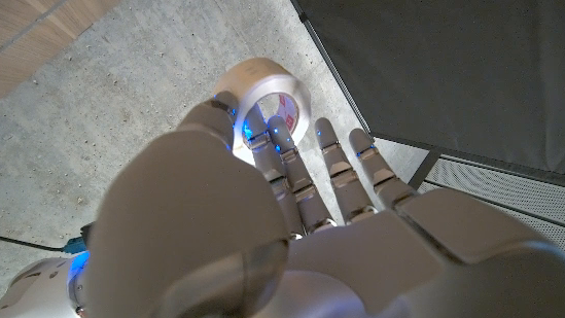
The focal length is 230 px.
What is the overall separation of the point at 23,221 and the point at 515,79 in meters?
1.311

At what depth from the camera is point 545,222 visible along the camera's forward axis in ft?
3.055

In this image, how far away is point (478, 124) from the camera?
60.0 cm

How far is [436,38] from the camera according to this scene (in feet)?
1.740

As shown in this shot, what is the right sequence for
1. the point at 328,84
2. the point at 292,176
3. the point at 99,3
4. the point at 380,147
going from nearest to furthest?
the point at 292,176 < the point at 99,3 < the point at 328,84 < the point at 380,147

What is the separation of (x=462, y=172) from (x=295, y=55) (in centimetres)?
124.6

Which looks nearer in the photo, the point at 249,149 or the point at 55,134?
the point at 249,149

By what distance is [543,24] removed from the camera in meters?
0.377

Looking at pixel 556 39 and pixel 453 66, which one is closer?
pixel 556 39

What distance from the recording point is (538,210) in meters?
1.003

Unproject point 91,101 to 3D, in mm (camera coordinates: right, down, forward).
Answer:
(-558, -152, 712)

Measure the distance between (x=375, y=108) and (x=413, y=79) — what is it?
9.67 inches

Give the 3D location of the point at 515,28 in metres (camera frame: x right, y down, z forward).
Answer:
(0.423, -0.217, 0.409)

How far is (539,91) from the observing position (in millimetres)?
443

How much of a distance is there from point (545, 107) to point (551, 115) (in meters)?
0.021

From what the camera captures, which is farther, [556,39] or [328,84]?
[328,84]

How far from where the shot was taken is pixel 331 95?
41.78 inches

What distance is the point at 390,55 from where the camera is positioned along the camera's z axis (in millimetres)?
668

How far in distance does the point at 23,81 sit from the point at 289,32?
0.794m

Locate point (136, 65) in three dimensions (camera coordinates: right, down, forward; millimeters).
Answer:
(-440, -258, 736)

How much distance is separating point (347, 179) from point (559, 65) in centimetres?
56.0

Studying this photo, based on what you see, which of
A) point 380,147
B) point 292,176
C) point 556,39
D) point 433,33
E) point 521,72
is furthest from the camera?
point 380,147

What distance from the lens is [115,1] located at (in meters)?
0.656
